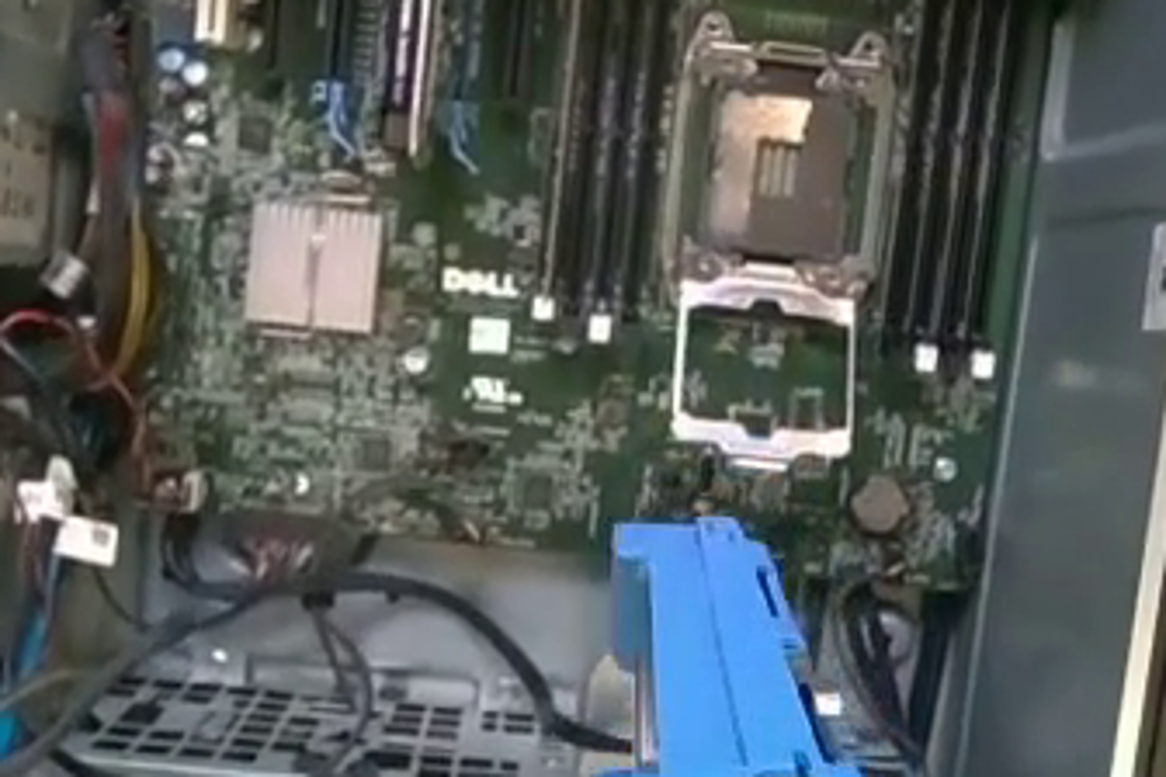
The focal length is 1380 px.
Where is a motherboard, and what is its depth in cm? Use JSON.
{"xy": [598, 50], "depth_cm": 48.3}
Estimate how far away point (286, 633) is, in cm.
51.7
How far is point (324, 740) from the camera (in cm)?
46.6
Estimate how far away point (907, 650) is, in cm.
53.8
